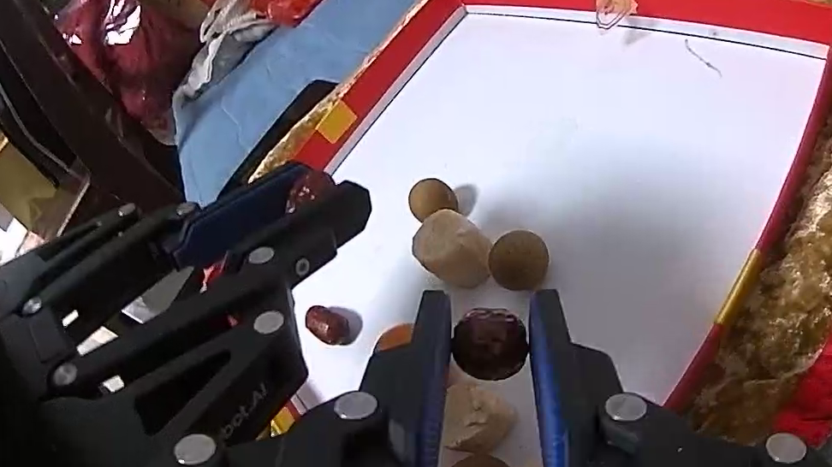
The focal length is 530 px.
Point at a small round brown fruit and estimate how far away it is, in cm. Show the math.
Location: (517, 258)
Opposite edges: (519, 229), (519, 290)
Apparent size = 290 − 229 = 61 px
True size ≈ 2.3 cm
Depth = focal length × true size / apparent size = 530 × 2.3 / 61 = 20.0 cm
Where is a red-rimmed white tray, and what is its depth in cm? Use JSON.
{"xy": [650, 146], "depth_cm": 21.3}
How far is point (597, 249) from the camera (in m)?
0.20
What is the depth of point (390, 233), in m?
0.27
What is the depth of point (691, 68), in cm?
22.5
